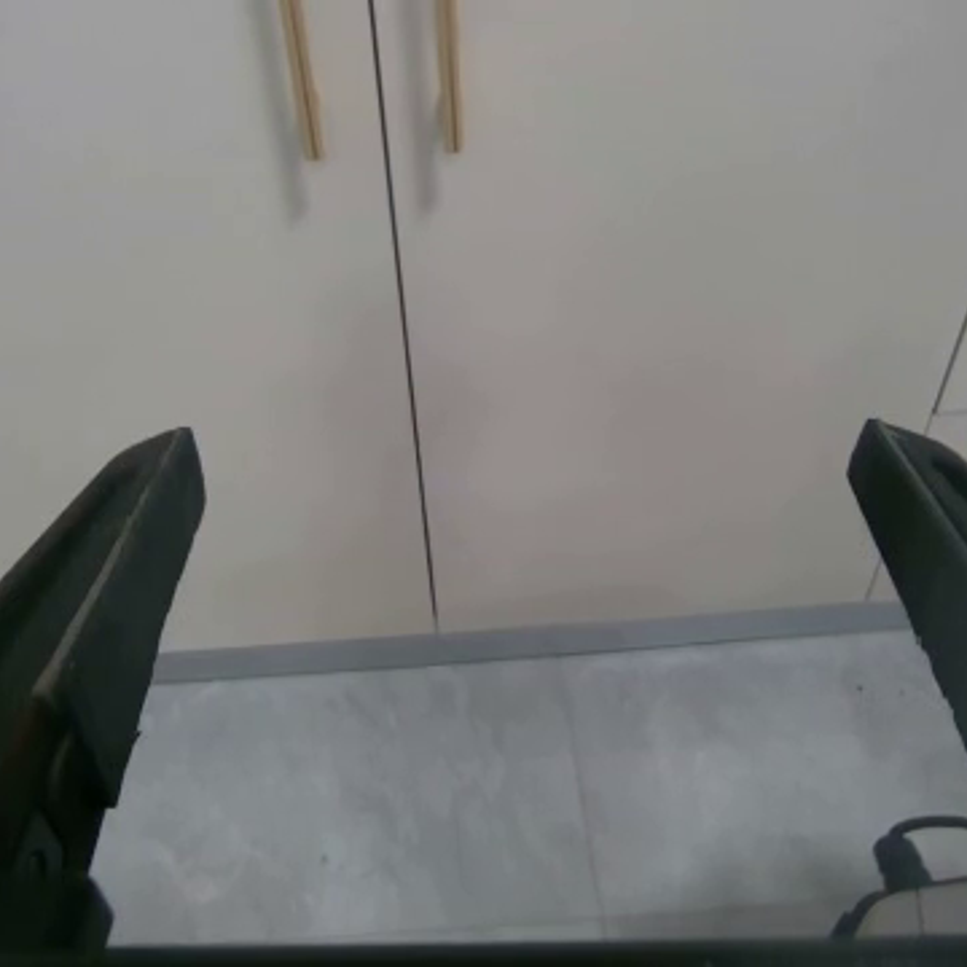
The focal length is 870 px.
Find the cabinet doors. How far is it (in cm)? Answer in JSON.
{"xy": [688, 269], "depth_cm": 59.5}
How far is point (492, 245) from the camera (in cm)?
57.0
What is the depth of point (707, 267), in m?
0.595
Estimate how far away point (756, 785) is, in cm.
82.1
